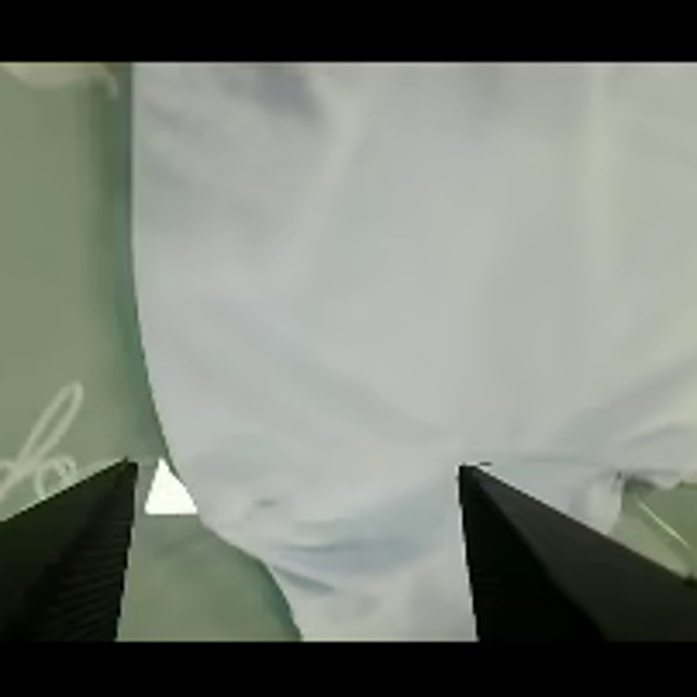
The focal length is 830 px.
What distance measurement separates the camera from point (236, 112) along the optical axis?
228 mm

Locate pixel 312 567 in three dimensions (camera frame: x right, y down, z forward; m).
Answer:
(-0.014, 0.082, 0.309)

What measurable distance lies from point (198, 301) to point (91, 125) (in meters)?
0.058

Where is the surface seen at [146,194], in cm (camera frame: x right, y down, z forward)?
(-5.5, -4.2, 22.3)

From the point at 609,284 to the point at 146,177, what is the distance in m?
0.193

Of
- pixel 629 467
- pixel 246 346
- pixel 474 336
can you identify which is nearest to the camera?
pixel 246 346

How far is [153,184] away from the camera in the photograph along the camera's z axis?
0.223 m

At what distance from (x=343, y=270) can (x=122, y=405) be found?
80mm

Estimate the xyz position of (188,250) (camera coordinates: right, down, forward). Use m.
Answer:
(-0.046, -0.028, 0.236)

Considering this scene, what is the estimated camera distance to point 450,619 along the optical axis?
0.366 metres

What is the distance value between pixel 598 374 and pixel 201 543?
0.178m

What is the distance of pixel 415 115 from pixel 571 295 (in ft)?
0.344

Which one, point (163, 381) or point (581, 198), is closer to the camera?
point (163, 381)

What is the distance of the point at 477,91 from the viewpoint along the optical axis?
0.267m

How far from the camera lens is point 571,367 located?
34.0 centimetres

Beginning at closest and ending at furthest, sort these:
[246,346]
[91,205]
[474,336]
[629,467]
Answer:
[91,205]
[246,346]
[474,336]
[629,467]

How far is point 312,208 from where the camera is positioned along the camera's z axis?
25.1cm

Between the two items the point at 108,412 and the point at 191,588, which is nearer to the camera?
the point at 108,412

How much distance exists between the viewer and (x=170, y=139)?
0.221 metres

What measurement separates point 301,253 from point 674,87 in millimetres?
159

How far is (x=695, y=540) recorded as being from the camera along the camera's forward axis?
453mm

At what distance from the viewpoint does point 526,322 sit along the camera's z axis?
31.7cm
